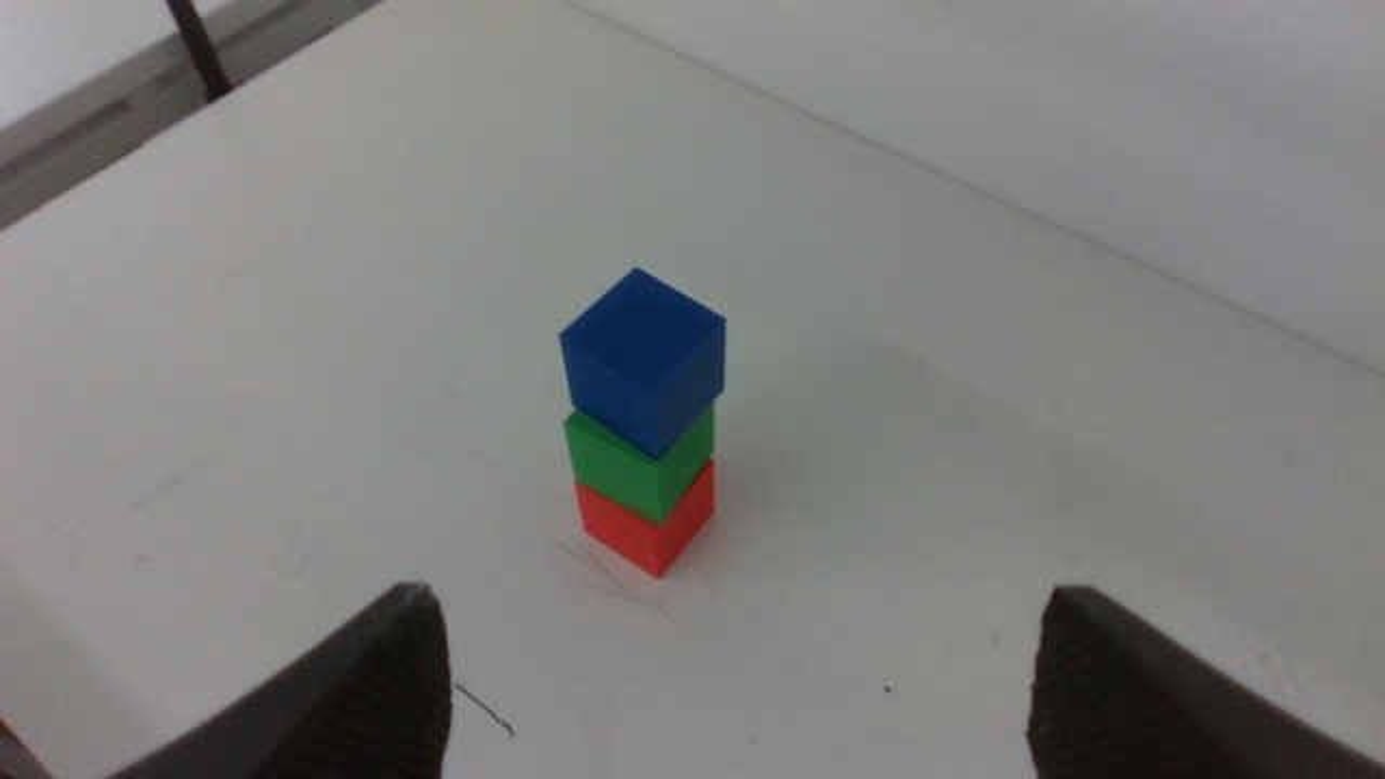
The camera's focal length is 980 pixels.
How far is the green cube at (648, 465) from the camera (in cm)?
46.7
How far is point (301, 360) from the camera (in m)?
0.59
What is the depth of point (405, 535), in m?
0.52
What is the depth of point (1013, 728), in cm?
45.8
